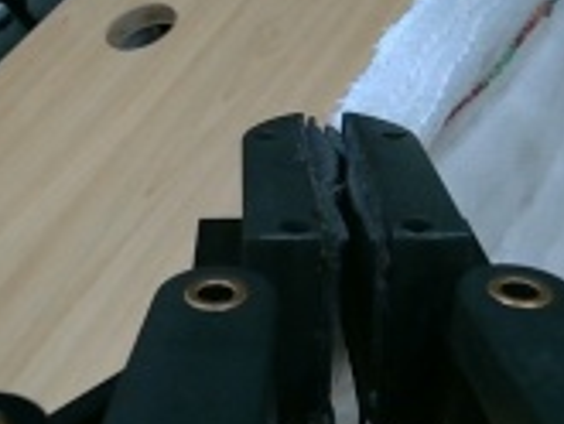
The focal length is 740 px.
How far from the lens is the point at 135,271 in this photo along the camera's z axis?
0.359 m

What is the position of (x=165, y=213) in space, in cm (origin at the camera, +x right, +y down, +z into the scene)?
(-5.9, 0.1, 37.9)

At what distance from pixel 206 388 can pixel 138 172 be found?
34.9 cm

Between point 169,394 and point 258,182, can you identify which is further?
point 258,182

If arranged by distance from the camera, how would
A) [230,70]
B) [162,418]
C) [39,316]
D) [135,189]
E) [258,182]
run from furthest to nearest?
[230,70] → [135,189] → [39,316] → [258,182] → [162,418]

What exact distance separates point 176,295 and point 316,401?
0.024 m

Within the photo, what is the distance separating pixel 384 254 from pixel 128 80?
0.401 meters

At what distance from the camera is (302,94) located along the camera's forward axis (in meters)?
0.414

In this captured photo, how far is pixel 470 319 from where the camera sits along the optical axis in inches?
2.87

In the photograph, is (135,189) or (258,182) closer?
(258,182)

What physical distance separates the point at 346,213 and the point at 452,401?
29 mm

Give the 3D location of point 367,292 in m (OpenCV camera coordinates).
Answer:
(0.010, 0.009, 0.086)

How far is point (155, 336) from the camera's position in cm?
7.0

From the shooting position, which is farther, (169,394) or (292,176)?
(292,176)

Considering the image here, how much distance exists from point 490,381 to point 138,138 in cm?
37.3

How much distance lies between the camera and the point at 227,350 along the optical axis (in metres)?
0.068

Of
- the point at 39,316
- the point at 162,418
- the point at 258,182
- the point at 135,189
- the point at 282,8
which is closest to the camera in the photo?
the point at 162,418

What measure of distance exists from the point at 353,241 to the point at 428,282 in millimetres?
14

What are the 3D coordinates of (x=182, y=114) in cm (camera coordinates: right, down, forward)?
(-5.7, -5.6, 42.6)

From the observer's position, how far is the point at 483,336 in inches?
2.74

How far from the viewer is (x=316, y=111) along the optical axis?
402 millimetres

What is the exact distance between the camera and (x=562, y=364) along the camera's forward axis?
6.5 centimetres

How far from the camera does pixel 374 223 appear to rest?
0.285 feet
